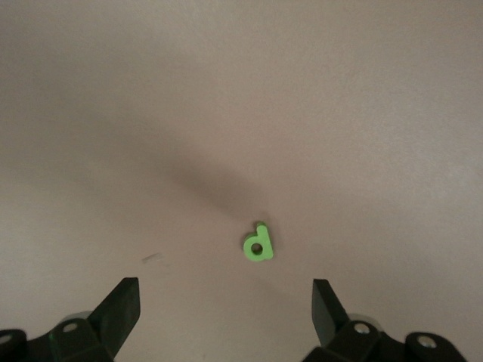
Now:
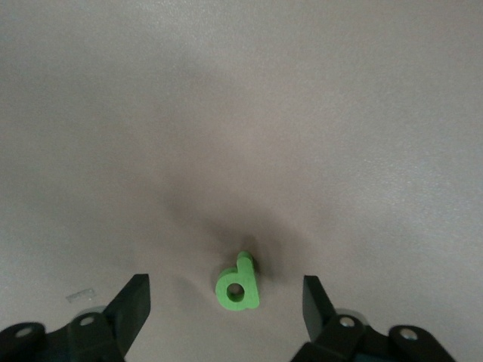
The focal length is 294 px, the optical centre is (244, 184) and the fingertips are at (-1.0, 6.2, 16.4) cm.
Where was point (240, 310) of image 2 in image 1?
[260, 260]
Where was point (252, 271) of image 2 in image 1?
[267, 234]
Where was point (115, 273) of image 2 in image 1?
[173, 240]
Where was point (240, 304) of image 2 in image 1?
[260, 257]
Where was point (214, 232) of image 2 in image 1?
[236, 208]
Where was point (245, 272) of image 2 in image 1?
[262, 235]
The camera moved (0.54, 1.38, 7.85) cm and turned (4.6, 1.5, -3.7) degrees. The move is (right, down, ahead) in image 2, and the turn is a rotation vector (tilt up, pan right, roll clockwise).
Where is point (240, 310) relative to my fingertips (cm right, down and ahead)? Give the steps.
Same point in image 1: (260, 260)
Lens distortion: small
With the camera's turn undone = (260, 260) rotated by (-4.6, -1.5, 3.7) degrees = (247, 286)
Parallax in y = 286 - 310 = -24 px
Pixels from centre = 286 - 184 = 102 px
Depth = (focal length * move down - pixels from centre * move ahead) / parallax = (294 * 1.38 - 102 * 7.85) / (-24) = (405.72 - 800.7) / (-24) = -394.98 / (-24) = 16.5 cm
Right of the camera = (x - centre x) * depth / focal length = (240 - 244) * 16.5 / 294 = -0.2 cm
Down from the camera = (y - centre y) * depth / focal length = (310 - 184) * 16.5 / 294 = 7.1 cm
From the fingertips = (right, down, depth) - fingertips = (-0.2, 7.1, 16.5) - (-1.0, 6.2, 16.4) = (0.8, 0.9, 0.1) cm
Is that point where the fingertips would close? yes
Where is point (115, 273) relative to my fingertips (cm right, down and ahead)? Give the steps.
Same point in image 1: (173, 240)
Lens distortion: small
With the camera's turn undone = (173, 240) rotated by (-4.6, -1.5, 3.7) degrees = (159, 260)
Parallax in x = 159 - 115 = 44 px
Pixels from centre = 159 - 244 = -85 px
Depth = (focal length * move right - pixels from centre * move ahead) / parallax = (294 * 0.54 - (-85) * 7.85) / 44 = (158.76 - (-667.25)) / 44 = 826.01 / 44 = 18.8 cm
Right of the camera = (x - centre x) * depth / focal length = (115 - 244) * 18.8 / 294 = -8.2 cm
Down from the camera = (y - centre y) * depth / focal length = (273 - 184) * 18.8 / 294 = 5.7 cm
From the fingertips = (right, down, depth) - fingertips = (-8.2, 5.7, 18.8) - (-1.0, 6.2, 16.4) = (-7.2, -0.5, 2.4) cm
Is that point where the fingertips would close? no
